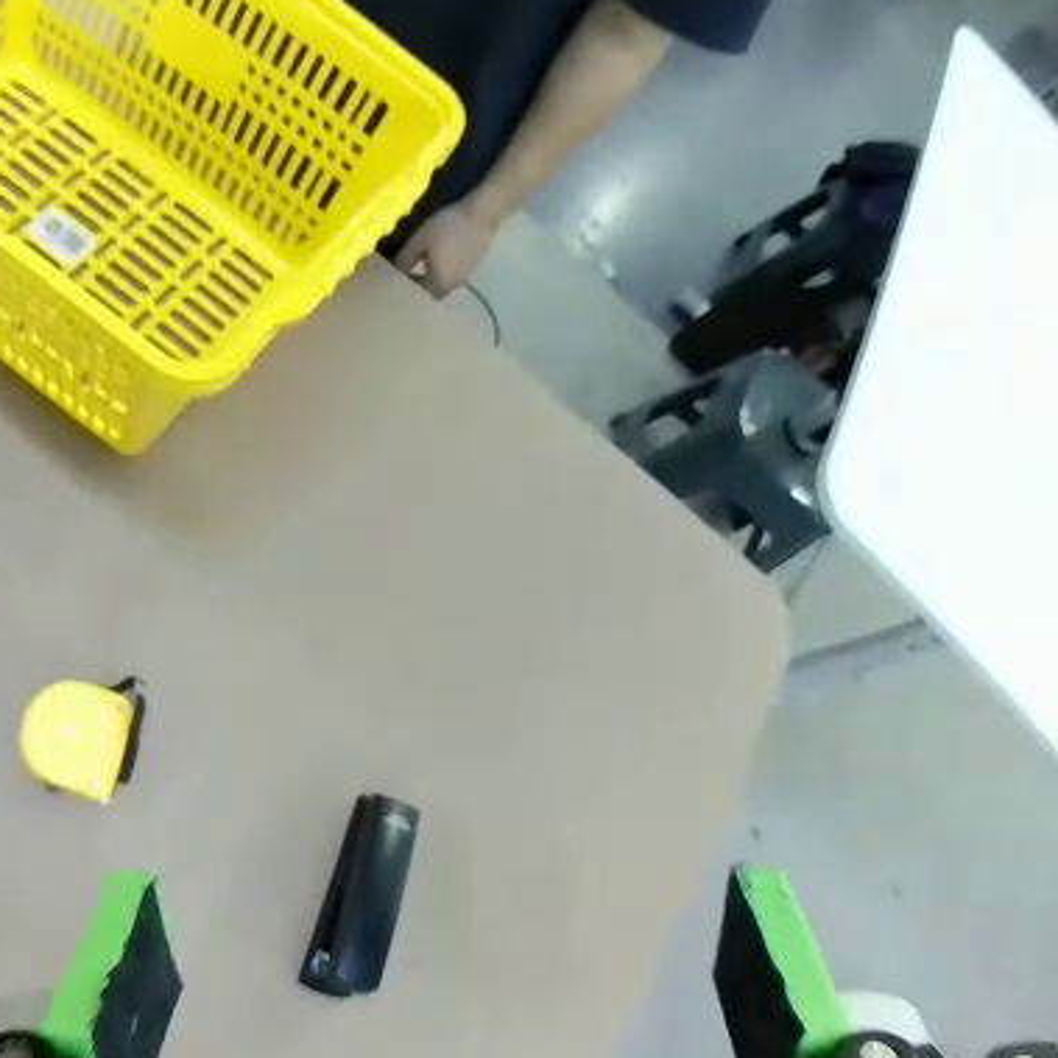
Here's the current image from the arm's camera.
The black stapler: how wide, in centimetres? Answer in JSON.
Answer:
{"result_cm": 4.0}
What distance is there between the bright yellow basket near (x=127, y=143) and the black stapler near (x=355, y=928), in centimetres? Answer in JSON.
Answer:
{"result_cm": 53.7}
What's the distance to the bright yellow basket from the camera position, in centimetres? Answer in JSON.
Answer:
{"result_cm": 64.5}
